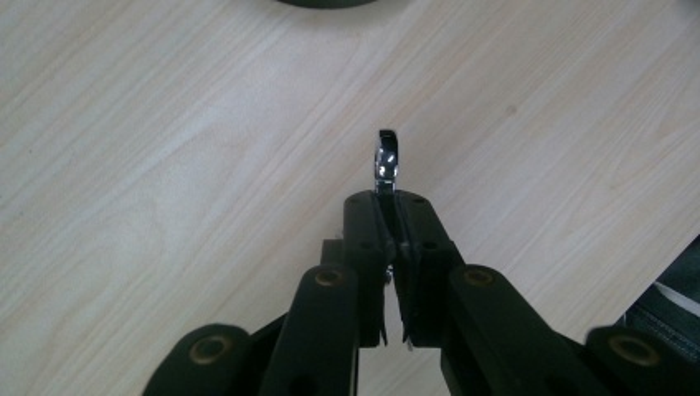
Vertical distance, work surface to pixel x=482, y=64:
0.000 m
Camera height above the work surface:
0.187 m
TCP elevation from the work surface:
0.079 m
